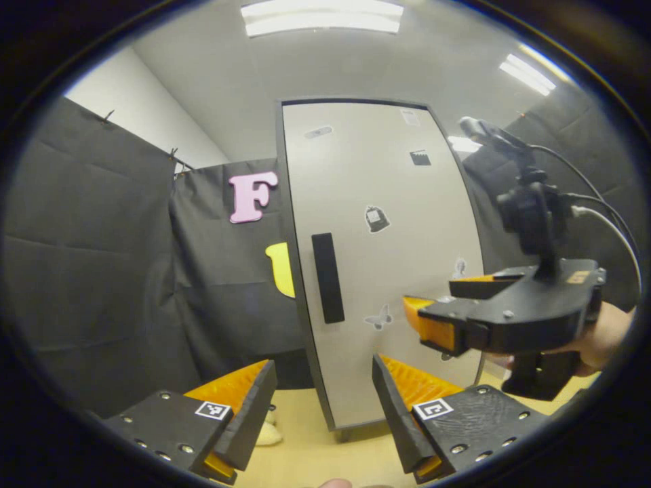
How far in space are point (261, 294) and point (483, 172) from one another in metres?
1.57

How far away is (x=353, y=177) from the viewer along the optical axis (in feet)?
1.26

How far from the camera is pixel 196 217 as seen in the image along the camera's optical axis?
41.35 inches

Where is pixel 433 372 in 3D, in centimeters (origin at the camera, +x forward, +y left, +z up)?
(33.2, -22.7, -29.9)

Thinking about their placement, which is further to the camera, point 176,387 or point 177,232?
point 177,232

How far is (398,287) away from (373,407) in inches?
11.88

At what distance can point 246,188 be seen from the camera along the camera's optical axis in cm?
123.6

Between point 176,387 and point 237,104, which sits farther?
point 237,104

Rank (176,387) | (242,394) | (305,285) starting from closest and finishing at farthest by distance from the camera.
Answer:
(242,394) < (305,285) < (176,387)

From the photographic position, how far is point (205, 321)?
90.0 centimetres

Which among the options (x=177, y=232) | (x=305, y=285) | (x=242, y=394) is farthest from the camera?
(x=177, y=232)

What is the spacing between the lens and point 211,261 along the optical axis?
0.99m

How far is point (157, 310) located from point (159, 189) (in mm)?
744

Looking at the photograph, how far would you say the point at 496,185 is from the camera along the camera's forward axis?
98.4cm

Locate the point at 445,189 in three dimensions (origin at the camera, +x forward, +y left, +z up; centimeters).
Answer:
(39.6, -25.6, 13.2)

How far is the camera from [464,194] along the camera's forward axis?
0.40m

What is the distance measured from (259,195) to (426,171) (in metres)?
1.05

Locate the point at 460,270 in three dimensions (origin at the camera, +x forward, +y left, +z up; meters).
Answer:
(0.369, -0.268, -0.059)

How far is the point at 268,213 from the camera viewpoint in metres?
1.22

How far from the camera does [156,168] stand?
0.91m

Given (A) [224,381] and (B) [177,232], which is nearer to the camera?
(A) [224,381]

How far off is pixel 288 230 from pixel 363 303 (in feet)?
0.62

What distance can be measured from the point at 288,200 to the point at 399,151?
0.26 m
